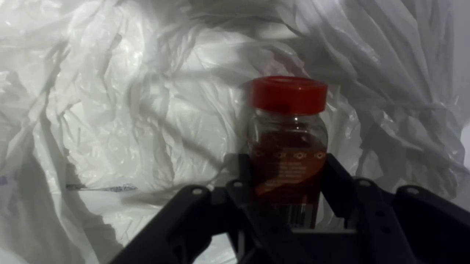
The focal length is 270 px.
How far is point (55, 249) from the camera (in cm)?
17.8
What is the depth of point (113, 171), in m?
0.189
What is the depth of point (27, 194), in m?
0.165
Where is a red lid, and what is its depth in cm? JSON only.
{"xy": [284, 94], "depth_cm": 13.7}
